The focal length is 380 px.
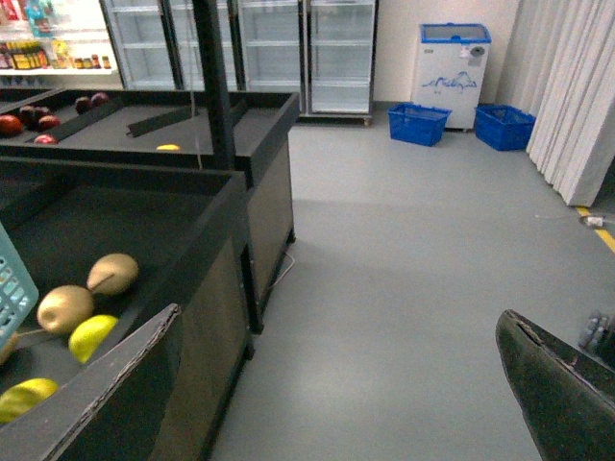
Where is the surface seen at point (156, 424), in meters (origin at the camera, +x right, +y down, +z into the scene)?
(-0.035, 0.043, 0.087)

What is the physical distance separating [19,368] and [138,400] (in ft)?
2.216

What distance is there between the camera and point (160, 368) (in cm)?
8.6

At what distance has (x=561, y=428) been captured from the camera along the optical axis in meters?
0.077

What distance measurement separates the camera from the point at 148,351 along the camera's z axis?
0.263 feet

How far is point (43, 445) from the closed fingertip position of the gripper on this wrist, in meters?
0.065

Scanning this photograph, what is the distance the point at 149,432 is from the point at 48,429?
0.027 metres

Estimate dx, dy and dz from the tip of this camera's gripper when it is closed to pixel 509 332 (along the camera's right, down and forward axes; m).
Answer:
(0.042, 0.002, -0.006)

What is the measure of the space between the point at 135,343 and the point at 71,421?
0.020 m

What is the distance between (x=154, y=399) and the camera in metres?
0.084

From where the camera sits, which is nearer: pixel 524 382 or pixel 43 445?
pixel 43 445

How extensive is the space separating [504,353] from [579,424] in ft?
0.079

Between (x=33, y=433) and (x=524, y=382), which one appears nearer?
(x=33, y=433)

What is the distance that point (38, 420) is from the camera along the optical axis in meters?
0.062

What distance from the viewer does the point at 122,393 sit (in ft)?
0.237

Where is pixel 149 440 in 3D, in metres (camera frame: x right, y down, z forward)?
(-0.035, 0.045, 0.084)

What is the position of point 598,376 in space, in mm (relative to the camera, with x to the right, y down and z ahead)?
(55, 27, 72)

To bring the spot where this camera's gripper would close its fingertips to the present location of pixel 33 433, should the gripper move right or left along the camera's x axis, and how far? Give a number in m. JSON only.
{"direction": "left", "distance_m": 0.051}

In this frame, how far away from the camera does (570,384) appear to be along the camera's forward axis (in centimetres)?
7.4

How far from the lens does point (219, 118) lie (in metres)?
0.980

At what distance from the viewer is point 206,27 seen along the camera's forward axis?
0.877 meters

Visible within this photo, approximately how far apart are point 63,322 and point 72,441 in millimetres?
672
